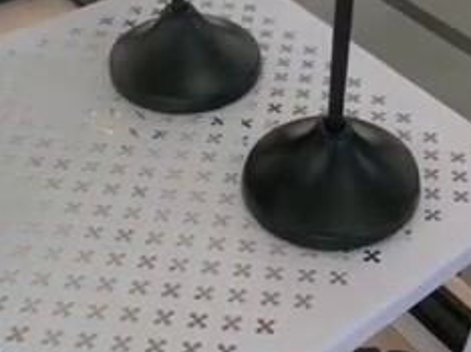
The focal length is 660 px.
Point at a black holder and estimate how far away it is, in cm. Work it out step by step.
Location: (186, 59)
Endpoints: (134, 103), (217, 18)
Span in the image = √((217 − 134)² + (103 − 18)²) = 119 px
True span ≈ 5.4 cm
Distance = focal length × true span ÷ span in the image = 660 × 5.4 ÷ 119 = 29.9 cm
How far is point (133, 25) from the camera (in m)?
0.323
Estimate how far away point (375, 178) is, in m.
0.238
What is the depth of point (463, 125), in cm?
28.7
